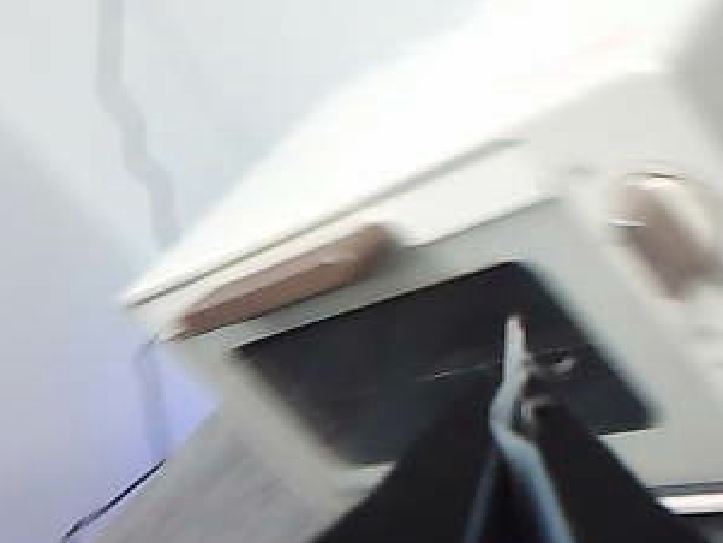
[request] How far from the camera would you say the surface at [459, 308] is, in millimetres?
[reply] About 420 millimetres.
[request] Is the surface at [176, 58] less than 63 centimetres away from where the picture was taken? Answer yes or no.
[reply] No.
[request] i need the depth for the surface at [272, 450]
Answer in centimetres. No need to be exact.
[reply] About 60 centimetres.
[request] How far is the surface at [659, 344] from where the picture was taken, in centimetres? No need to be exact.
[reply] About 37 centimetres.
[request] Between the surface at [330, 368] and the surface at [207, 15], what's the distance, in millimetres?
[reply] About 741 millimetres.
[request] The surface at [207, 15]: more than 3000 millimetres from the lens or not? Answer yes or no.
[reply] No.
